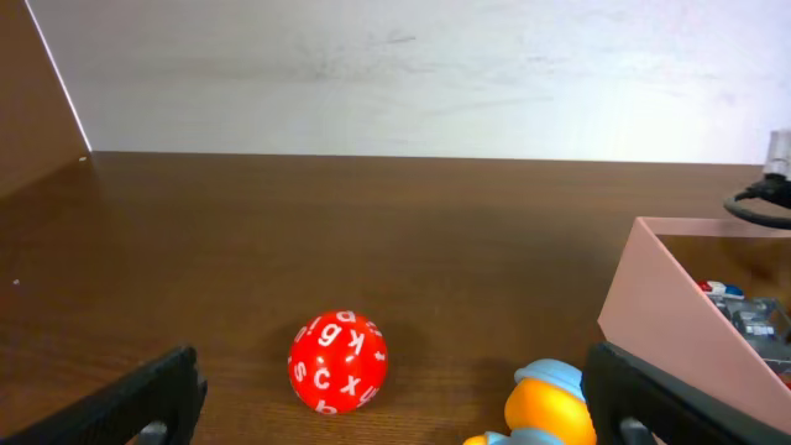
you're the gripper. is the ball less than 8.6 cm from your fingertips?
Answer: no
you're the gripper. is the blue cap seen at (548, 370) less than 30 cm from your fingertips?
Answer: yes
